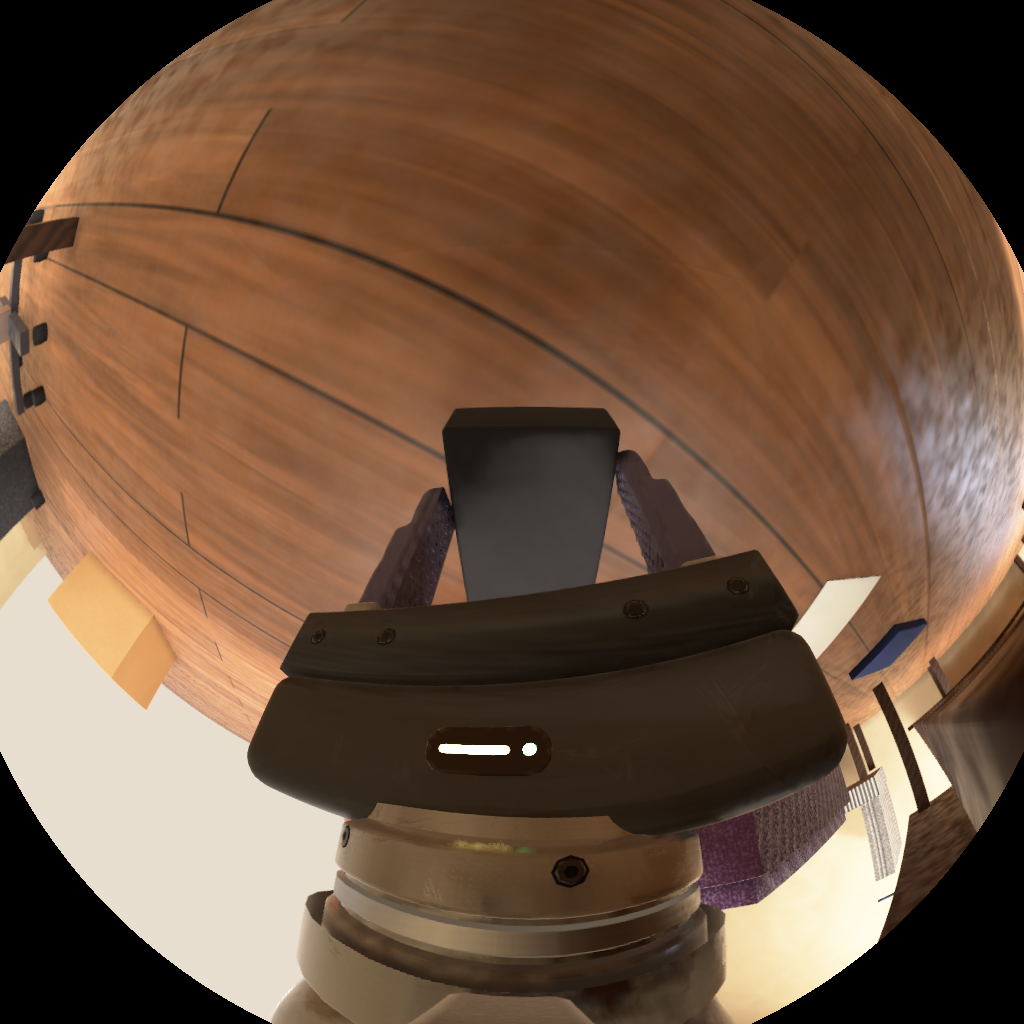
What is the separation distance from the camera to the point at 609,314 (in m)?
0.227

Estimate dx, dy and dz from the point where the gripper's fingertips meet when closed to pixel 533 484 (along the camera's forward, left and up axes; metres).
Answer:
(-0.013, 0.000, 0.001)

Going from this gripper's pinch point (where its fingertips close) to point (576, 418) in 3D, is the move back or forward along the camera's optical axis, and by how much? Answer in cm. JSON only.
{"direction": "back", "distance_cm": 1.9}

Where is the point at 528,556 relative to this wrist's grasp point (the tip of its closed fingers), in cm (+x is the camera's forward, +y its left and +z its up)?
(1.0, 0.1, -3.2)

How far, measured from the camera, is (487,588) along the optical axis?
177 millimetres

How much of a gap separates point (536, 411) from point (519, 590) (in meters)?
0.092

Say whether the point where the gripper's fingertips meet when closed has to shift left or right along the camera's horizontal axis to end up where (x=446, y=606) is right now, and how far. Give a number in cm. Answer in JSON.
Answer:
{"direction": "left", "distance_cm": 2.2}

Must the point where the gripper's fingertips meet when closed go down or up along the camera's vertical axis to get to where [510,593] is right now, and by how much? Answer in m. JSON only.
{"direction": "down", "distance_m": 0.054}

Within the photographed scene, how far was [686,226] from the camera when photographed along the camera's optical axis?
176 millimetres

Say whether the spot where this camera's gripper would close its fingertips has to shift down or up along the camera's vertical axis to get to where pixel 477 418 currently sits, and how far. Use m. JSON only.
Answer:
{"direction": "up", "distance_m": 0.027}

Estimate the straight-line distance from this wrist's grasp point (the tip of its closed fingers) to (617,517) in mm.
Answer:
201

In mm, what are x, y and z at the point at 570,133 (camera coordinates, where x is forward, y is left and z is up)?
(140, -45, 290)

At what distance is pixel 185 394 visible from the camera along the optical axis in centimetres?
26.3

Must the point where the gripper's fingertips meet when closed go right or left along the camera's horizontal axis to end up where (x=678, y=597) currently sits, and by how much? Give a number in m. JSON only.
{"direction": "right", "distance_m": 0.022}

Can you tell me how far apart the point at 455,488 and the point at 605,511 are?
66 millimetres

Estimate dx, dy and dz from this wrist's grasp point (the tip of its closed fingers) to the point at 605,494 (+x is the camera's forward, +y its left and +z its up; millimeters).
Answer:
(-11, -31, -3)

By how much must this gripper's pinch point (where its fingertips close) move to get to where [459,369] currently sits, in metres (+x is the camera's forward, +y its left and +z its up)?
(0.107, 0.051, 0.105)

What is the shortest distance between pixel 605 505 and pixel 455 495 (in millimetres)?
65

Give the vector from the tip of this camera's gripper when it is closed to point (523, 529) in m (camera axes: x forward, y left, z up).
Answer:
(0.001, 0.003, -0.019)

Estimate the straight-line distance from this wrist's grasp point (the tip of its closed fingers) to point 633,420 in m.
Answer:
0.169
